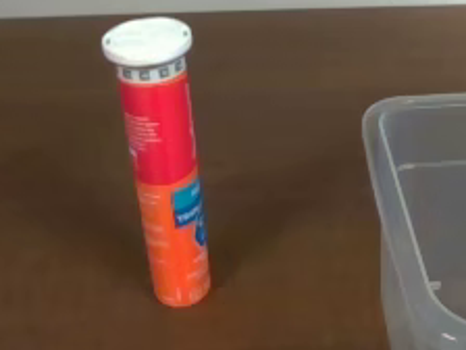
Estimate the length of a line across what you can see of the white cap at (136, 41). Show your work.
Actual size: about 3.4 cm
Edges: (102, 41), (190, 41)
Size in the image = 190 - 102 = 88 px
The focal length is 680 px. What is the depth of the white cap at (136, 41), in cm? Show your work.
Distance = focal length * actual size / size in the image = 680 * 3.4 / 88 = 26.3 cm
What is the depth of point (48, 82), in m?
0.52
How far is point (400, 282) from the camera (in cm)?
20.7
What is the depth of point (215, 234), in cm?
36.9
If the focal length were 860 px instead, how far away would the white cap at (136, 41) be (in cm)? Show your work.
Distance = focal length * actual size / size in the image = 860 * 3.4 / 88 = 33.2 cm
